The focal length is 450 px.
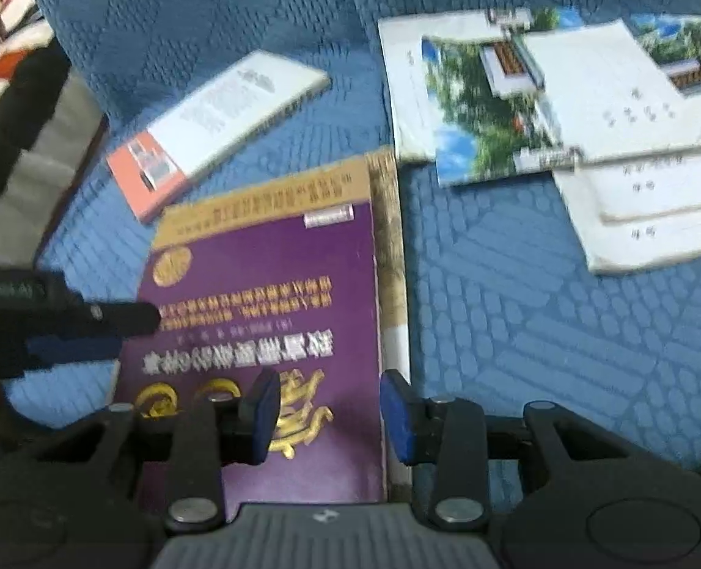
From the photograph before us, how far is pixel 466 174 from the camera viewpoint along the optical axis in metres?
0.254

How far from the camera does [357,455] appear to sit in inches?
6.62

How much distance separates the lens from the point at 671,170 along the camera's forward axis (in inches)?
8.30

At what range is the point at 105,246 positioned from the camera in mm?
357

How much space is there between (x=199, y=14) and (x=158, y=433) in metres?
0.445

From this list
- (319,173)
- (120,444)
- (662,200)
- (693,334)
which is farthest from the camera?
(319,173)

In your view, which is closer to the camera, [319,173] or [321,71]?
[319,173]

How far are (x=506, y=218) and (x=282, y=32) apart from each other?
1.019 ft

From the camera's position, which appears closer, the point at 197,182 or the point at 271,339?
the point at 271,339

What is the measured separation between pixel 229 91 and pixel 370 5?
159 millimetres

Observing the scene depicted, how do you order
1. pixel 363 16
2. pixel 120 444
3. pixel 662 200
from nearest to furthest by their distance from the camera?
1. pixel 120 444
2. pixel 662 200
3. pixel 363 16

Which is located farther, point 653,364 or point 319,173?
point 319,173

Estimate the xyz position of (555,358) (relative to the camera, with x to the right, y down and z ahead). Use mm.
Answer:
(91, 33, 187)

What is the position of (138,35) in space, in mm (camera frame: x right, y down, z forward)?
(-226, -269, 403)

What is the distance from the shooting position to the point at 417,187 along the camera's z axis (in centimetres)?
27.2

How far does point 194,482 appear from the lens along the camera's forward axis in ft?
0.212

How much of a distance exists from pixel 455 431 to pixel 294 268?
0.159 m

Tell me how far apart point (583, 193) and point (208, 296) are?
212mm

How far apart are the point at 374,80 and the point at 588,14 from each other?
0.209 metres

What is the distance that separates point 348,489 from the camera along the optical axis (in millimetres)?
160

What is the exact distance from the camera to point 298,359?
0.660 feet

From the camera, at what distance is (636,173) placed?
0.720 feet

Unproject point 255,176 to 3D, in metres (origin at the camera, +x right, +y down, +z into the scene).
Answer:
(-0.071, -0.081, 0.331)
